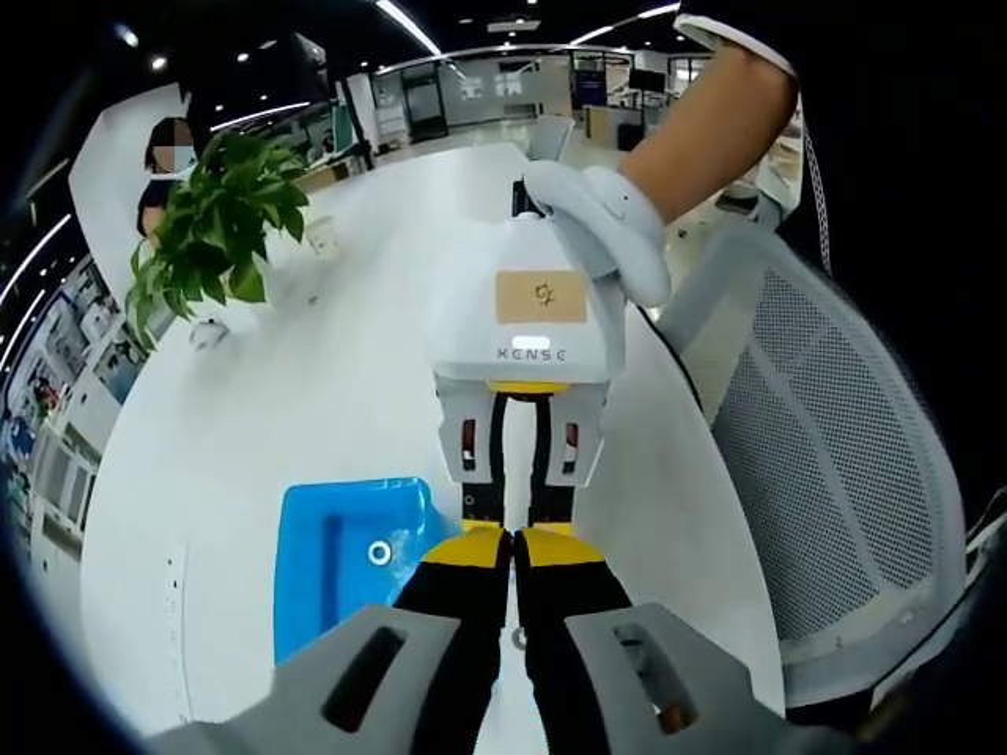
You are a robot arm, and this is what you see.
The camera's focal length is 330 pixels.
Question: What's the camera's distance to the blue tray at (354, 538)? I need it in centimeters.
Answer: About 22.6 centimeters.

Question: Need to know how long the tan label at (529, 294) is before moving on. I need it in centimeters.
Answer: 2.5 centimeters, roughly.

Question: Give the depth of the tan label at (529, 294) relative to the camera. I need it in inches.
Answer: It's about 3.5 inches away.

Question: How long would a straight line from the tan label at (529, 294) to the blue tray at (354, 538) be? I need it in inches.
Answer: Roughly 9.6 inches.

